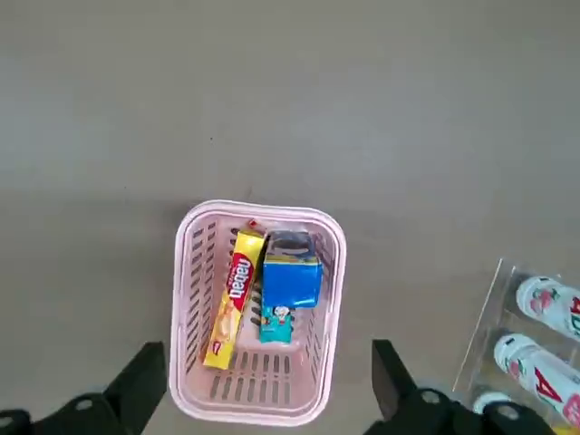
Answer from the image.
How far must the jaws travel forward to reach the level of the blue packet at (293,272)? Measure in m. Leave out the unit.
0.233
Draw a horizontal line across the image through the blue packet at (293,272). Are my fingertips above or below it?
below
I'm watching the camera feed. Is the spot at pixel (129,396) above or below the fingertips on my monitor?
below
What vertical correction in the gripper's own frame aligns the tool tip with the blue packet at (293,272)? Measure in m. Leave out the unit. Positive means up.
-0.032
